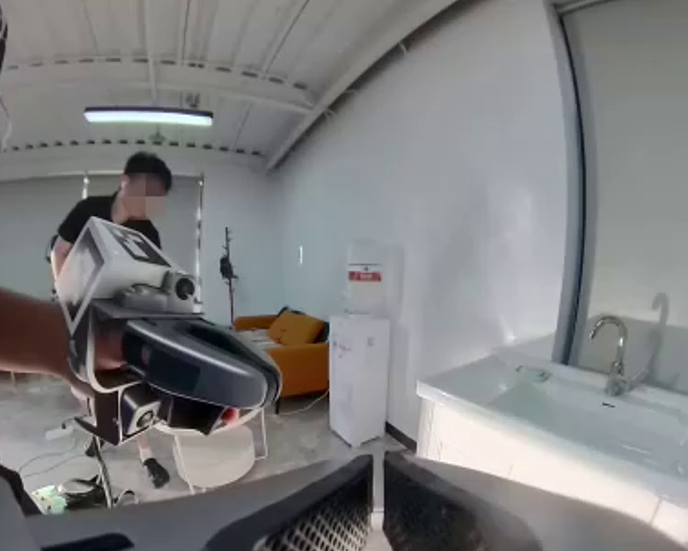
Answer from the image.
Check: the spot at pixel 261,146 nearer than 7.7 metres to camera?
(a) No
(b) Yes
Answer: (b) Yes
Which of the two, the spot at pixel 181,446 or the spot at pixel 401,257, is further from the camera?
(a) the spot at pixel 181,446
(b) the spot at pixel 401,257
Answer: (b) the spot at pixel 401,257
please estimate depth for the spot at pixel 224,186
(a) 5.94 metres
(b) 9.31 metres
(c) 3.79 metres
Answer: (c) 3.79 metres
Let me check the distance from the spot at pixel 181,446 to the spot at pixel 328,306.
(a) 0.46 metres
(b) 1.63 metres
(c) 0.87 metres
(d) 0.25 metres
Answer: (b) 1.63 metres
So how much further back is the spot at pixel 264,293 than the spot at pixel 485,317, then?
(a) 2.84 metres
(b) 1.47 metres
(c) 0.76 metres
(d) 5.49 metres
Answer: (a) 2.84 metres
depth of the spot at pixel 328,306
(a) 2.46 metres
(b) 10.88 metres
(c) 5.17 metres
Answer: (a) 2.46 metres
